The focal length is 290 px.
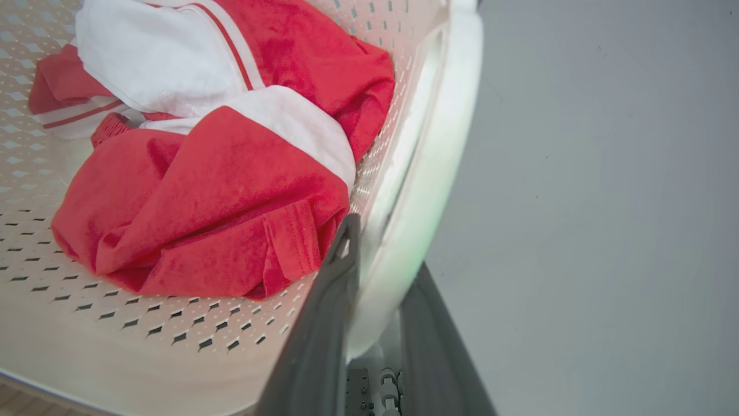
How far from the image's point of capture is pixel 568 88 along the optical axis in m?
0.351

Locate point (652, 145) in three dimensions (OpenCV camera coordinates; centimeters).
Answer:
(36.0, -7.3, 34.2)

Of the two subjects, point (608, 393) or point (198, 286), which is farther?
point (608, 393)

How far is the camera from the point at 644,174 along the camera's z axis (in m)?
0.340

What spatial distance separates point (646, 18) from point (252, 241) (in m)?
0.595

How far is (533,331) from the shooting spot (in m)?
0.324

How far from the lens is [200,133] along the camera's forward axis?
0.169m

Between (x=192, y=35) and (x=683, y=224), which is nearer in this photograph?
(x=192, y=35)

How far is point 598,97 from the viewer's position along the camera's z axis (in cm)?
35.0

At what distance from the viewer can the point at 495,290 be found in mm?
324

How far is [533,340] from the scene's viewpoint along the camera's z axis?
1.061ft

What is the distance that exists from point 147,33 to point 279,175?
0.468 feet

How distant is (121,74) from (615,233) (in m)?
0.520

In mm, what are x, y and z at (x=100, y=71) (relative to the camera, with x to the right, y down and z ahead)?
(-196, -96, 197)

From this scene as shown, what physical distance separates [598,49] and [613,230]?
0.235 m

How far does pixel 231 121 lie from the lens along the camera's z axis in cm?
17.3

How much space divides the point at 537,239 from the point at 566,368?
0.155m

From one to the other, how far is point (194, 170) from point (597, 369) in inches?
18.26

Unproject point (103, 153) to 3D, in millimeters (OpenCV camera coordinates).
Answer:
(-174, -33, 180)

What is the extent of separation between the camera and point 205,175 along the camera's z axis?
0.169 meters

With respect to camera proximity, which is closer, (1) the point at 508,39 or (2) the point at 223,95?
(2) the point at 223,95
